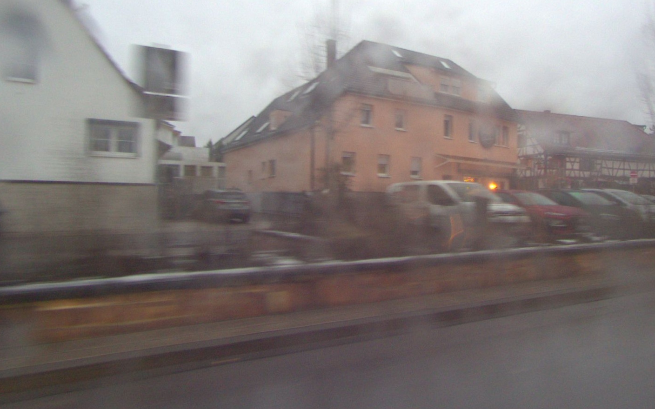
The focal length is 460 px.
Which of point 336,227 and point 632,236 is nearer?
point 336,227

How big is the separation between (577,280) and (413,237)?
9.00 ft

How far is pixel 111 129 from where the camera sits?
57.8 feet

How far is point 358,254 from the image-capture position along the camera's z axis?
596cm

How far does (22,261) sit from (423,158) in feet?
80.2

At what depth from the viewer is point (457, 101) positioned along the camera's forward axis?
94.6ft

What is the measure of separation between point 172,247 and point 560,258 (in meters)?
5.91

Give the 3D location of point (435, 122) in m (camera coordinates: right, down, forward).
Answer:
(6.63, -4.80, 27.59)

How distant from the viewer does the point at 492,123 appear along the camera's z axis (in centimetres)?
3145

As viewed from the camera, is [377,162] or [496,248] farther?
[377,162]

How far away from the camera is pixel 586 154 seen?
4155 centimetres

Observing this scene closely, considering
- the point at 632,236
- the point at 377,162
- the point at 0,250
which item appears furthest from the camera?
the point at 377,162

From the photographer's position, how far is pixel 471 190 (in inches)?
322

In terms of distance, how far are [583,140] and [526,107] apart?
6853 millimetres

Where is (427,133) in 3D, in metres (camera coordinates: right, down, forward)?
(6.05, -4.16, 27.33)

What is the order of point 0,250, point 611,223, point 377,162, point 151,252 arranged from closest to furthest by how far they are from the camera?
point 0,250
point 151,252
point 611,223
point 377,162

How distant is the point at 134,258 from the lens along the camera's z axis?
5.08 meters

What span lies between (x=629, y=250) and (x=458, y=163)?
20.7 metres

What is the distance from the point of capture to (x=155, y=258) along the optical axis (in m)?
5.24

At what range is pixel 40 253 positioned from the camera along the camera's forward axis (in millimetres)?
4666

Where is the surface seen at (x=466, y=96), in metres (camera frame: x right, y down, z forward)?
(9.60, -7.16, 31.02)

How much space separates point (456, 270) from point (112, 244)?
4283 millimetres

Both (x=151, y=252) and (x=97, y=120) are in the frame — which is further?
(x=97, y=120)
